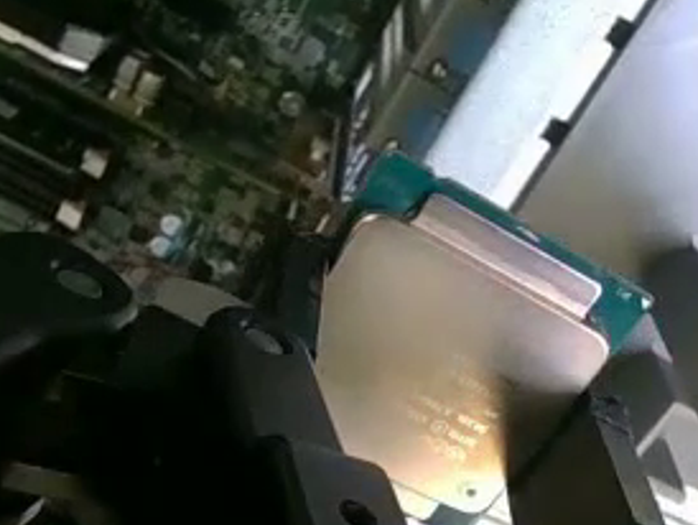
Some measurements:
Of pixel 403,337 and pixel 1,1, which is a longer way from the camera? pixel 1,1
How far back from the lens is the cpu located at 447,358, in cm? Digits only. 14.2
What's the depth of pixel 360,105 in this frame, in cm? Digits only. 29.5
